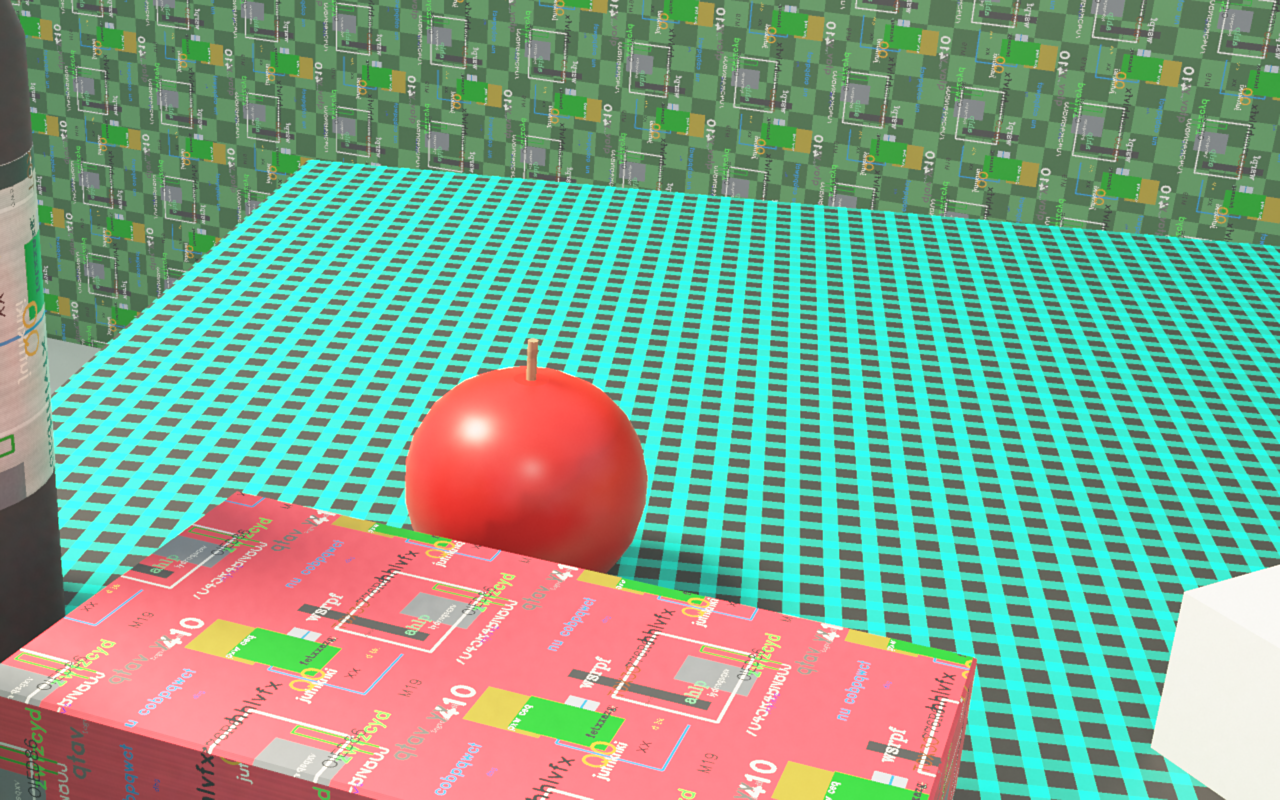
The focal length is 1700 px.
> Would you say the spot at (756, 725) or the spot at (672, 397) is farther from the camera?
the spot at (672, 397)
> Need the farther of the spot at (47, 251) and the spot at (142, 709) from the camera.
the spot at (47, 251)
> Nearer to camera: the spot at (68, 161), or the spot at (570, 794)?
the spot at (570, 794)
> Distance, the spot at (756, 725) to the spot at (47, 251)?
291 cm
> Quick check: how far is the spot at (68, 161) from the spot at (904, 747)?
284 cm
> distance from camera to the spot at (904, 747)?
31 cm
